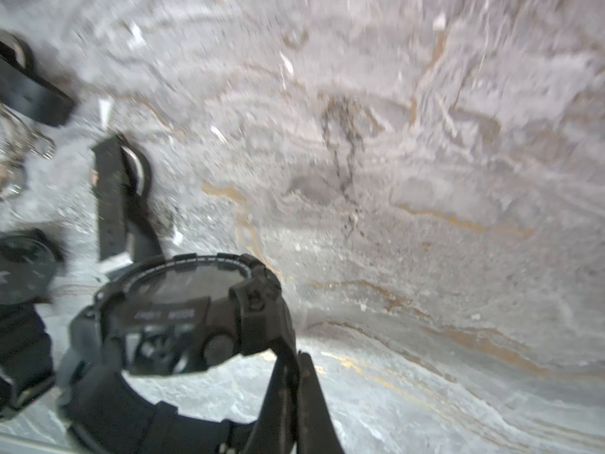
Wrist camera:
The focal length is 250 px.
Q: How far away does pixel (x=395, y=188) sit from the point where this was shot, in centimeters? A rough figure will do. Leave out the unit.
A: 14
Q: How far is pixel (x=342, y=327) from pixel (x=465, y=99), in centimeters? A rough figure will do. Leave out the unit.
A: 13
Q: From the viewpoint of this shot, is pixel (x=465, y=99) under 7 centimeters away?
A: No.
